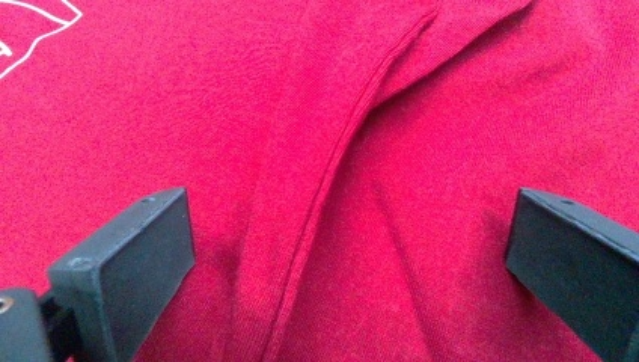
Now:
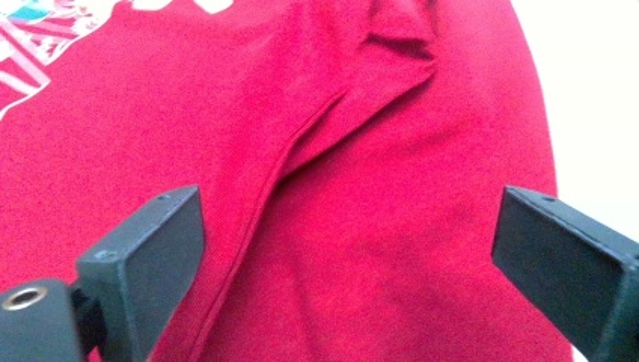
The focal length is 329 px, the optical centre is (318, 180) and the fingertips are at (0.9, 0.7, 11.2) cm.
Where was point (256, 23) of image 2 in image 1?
out of view
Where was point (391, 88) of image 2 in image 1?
[485, 12]
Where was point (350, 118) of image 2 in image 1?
[441, 46]
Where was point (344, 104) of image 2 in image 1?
[433, 30]
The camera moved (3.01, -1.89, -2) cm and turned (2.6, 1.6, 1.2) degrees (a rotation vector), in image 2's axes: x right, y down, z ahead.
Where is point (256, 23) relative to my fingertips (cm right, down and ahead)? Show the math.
In image 1: out of view, so can't triangulate
Depth by eye ≈ 18.3 cm
Right of the camera = (x - centre x) * depth / focal length = (256 - 318) * 18.3 / 329 = -3.4 cm
Down from the camera = (y - centre y) * depth / focal length = (23 - 180) * 18.3 / 329 = -8.7 cm
From the fingertips = (right, down, depth) - fingertips = (-3.4, -8.7, 18.3) - (0.9, 0.7, 11.2) = (-4.3, -9.4, 7.1) cm
If I closed now, would that point be between the fingertips? no
